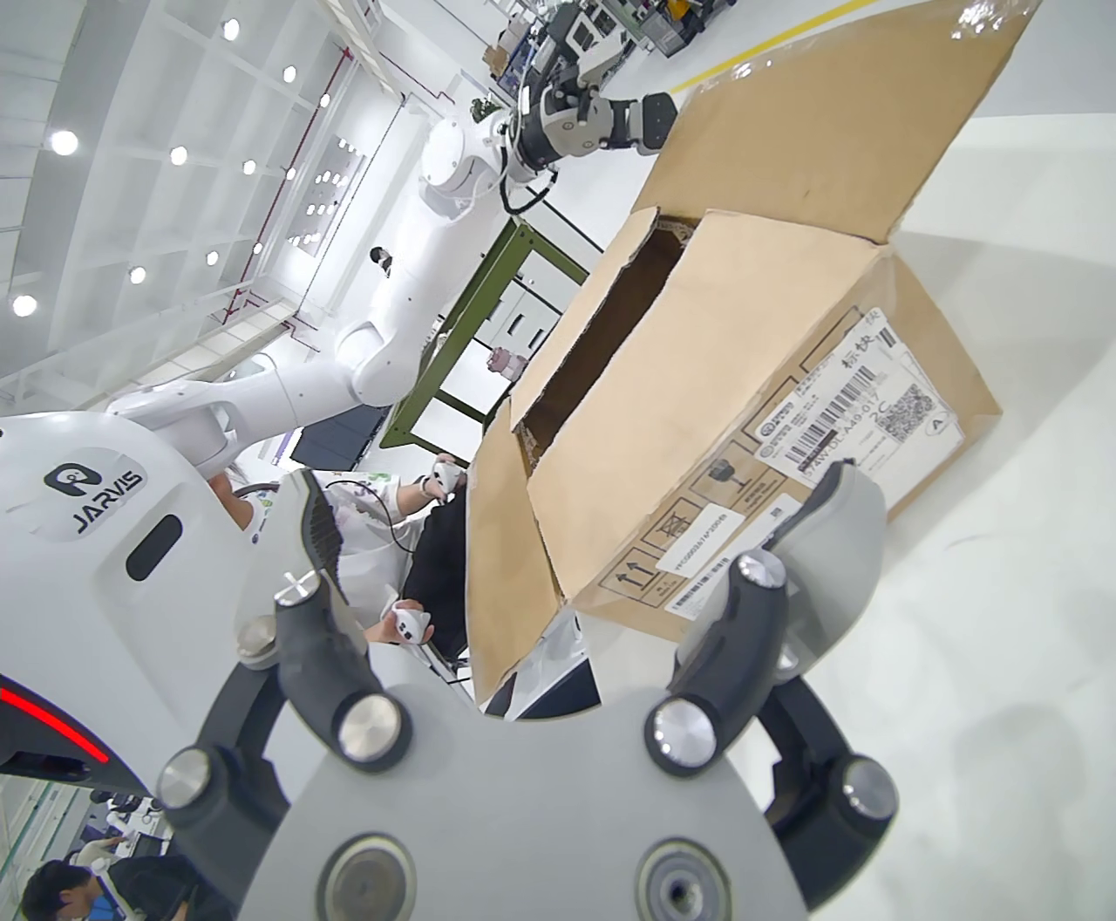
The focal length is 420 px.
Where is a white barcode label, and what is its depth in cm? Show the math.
Location: (869, 407)
Endpoints: (808, 484), (921, 371)
Size in the image = √((921 - 808)² + (484 - 371)²) = 160 px
Real size ≈ 7.7 cm
Depth = focal length × real size / size in the image = 420 × 7.7 / 160 = 20.2 cm
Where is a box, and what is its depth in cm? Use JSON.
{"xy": [750, 337], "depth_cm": 20.0}
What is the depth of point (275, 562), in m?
0.083
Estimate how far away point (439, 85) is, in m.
5.295
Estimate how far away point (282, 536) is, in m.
0.089
